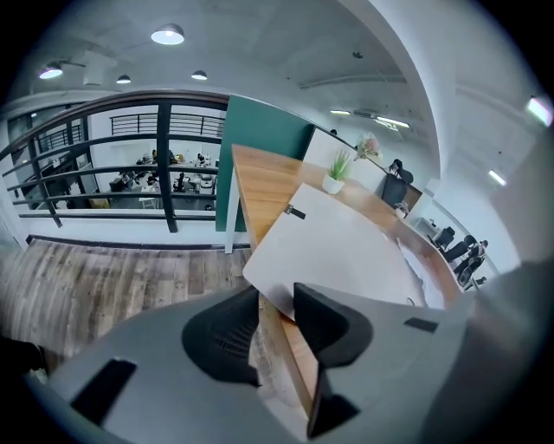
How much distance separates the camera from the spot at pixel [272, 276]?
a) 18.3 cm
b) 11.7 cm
b
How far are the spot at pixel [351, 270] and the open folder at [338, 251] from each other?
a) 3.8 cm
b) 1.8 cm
a
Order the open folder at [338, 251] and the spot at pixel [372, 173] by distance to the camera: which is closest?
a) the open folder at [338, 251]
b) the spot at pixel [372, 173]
a
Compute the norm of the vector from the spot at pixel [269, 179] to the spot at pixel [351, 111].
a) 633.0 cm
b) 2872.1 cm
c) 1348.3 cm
a
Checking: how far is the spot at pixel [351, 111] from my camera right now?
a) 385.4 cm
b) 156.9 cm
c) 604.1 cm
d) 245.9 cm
a
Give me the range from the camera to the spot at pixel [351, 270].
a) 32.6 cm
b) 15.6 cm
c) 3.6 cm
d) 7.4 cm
b
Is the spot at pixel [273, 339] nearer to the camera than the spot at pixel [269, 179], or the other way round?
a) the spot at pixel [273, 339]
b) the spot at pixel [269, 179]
b
